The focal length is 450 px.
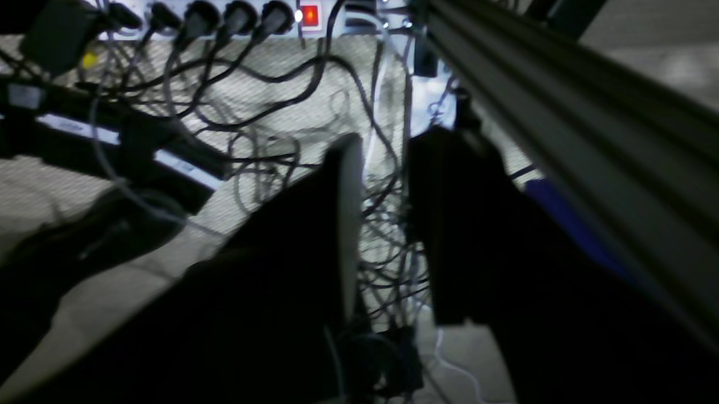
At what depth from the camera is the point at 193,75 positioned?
0.616 m

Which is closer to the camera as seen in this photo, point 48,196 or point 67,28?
point 67,28

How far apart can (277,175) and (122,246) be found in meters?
0.245

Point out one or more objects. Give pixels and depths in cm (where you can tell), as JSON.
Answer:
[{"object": "metal frame rail", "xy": [618, 139]}, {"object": "power strip", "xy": [255, 2], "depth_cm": 53.0}]

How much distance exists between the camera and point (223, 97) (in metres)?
0.646

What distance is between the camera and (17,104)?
1.998ft

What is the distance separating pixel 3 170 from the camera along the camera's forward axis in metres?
0.690

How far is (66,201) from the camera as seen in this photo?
2.356 feet

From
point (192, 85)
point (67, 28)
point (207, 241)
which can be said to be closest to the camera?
point (67, 28)

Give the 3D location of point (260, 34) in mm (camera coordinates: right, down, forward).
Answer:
(-114, -196, 542)

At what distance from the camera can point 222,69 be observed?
0.617 meters

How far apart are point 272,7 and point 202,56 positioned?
5.01 inches

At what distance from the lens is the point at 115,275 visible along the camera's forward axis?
0.812 metres

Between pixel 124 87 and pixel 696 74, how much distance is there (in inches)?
32.08

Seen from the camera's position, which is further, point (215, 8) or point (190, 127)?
point (190, 127)

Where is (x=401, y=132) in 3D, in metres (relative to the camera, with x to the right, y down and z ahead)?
(0.064, -0.105, 0.673)

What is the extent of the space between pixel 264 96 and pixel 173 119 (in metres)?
0.123

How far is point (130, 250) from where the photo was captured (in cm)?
71.3
